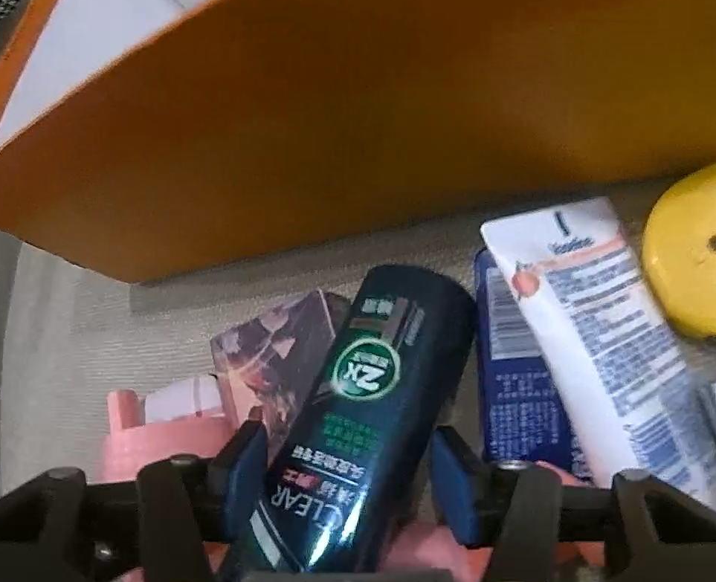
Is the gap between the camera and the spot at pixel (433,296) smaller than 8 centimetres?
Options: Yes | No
No
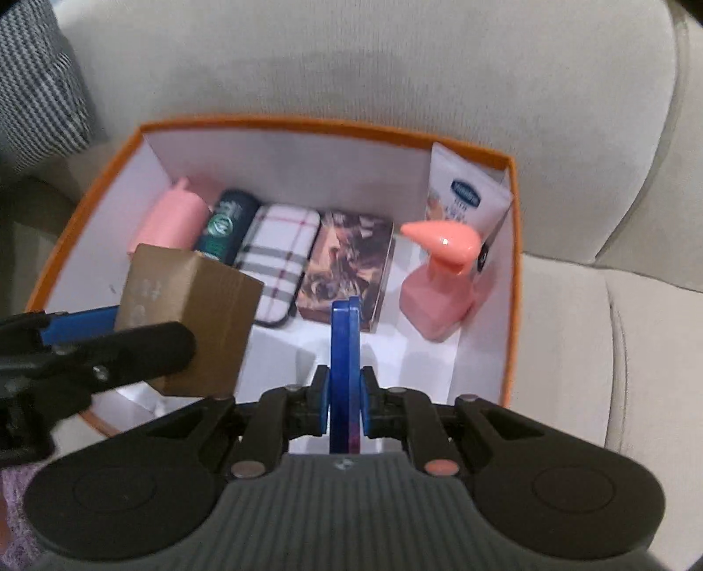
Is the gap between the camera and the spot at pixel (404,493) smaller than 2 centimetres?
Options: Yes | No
No
